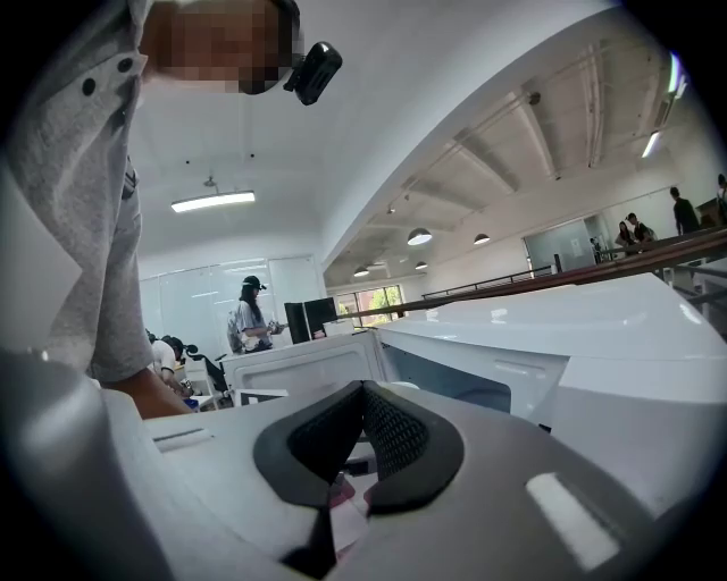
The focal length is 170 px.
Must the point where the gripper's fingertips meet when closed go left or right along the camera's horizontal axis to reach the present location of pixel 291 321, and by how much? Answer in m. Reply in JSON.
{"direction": "left", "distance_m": 0.631}

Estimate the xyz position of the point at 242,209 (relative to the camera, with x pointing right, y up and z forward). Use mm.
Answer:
(-2454, 1648, 2829)

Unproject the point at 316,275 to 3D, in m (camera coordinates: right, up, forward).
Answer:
(-0.981, 0.325, 3.394)

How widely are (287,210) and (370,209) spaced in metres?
2.291

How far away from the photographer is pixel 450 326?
208 mm

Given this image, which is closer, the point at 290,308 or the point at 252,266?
the point at 290,308

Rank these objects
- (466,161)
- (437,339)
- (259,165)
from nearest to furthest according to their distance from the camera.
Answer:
(437,339) < (259,165) < (466,161)

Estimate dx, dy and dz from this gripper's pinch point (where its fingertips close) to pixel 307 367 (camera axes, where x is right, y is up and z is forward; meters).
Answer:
(-0.115, -0.109, 0.232)

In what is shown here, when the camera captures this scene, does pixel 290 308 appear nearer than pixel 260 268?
Yes

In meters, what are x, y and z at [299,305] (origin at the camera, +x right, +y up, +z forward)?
(-0.664, -0.149, 1.674)

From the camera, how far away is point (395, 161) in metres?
1.259

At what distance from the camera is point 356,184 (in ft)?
6.166

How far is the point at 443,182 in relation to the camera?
3.484 metres

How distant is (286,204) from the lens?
3221 millimetres

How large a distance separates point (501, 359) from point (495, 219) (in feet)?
19.410

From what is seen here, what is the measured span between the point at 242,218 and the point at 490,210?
649.3cm

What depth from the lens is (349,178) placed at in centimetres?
198.2

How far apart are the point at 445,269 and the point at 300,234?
452.6 centimetres

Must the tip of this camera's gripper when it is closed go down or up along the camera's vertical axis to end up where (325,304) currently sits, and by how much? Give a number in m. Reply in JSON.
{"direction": "down", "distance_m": 0.099}

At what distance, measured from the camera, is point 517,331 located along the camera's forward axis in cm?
11.6

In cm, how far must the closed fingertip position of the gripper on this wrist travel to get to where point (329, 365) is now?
27.1

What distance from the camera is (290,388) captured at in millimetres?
326

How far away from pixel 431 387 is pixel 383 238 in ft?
17.047

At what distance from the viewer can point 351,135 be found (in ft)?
5.612

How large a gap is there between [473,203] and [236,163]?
5.769 meters

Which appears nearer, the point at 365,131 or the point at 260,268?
the point at 365,131

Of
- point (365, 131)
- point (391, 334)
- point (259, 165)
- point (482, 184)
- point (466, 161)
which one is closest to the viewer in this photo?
point (391, 334)
